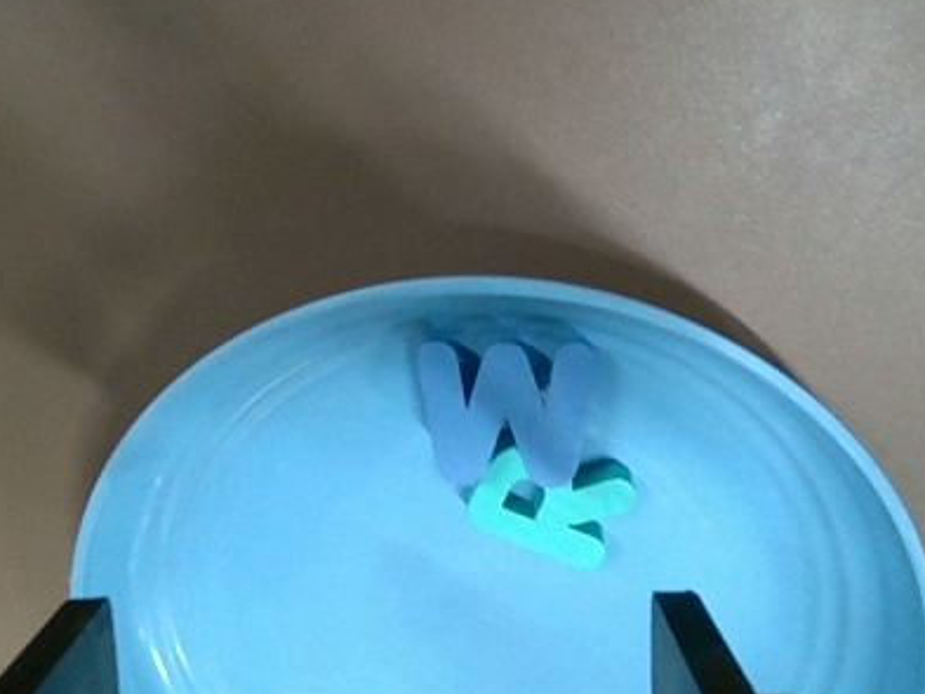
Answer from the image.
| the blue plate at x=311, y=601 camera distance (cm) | 23.1 |
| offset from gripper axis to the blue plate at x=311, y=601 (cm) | left 2.3 and down 3.1 |
